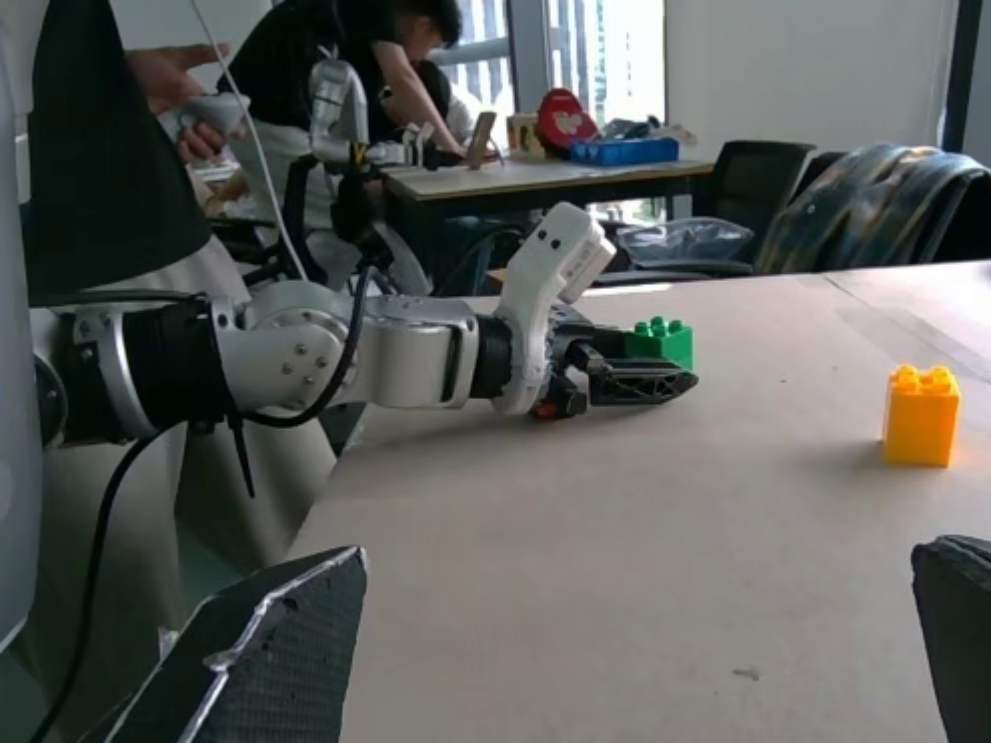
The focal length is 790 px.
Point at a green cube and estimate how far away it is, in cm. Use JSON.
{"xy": [655, 339], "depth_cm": 47.4}
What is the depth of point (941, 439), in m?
0.366
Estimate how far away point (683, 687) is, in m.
0.255
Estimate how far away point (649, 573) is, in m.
0.313
